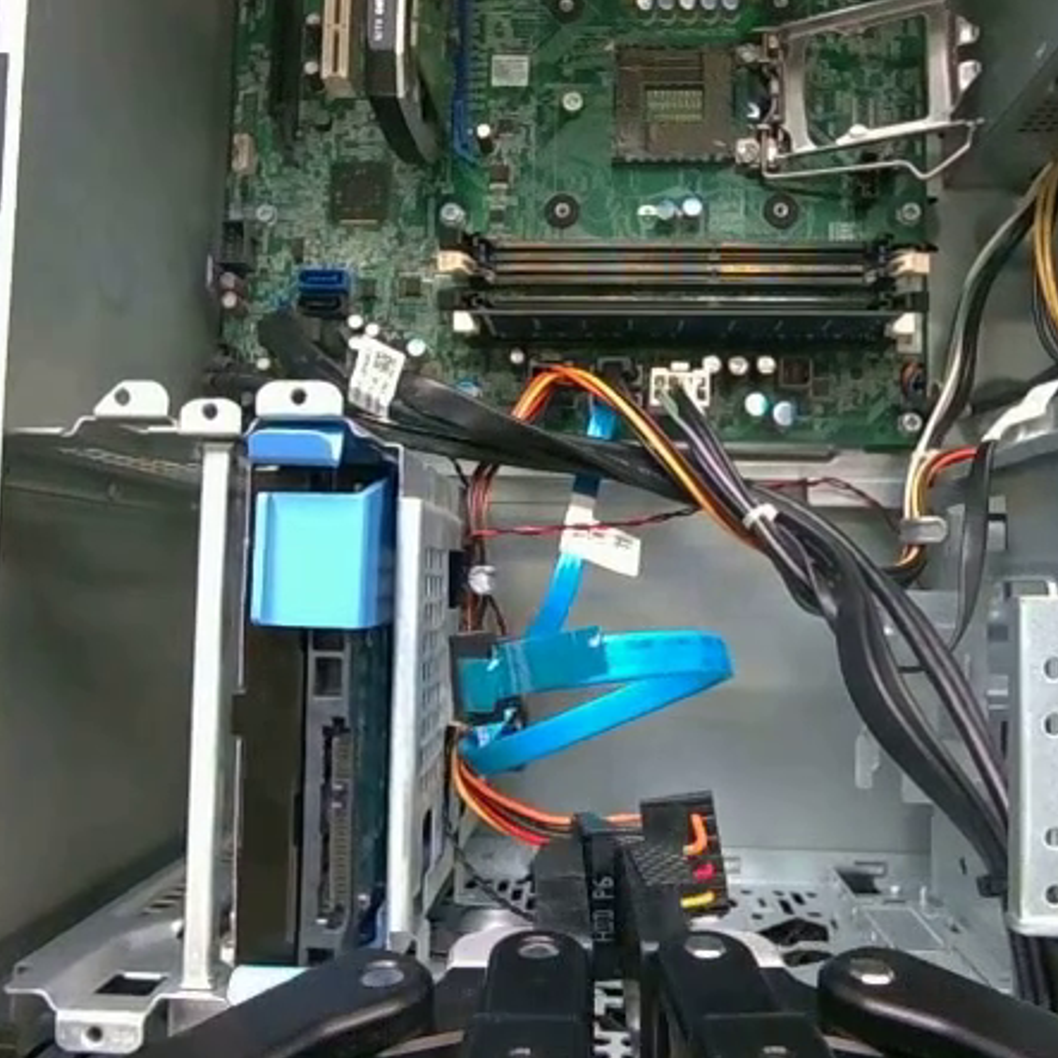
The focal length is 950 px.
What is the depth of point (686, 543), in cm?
33.6
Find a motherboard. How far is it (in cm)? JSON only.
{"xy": [497, 177], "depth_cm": 32.9}
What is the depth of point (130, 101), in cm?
25.8
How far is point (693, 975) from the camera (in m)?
0.105
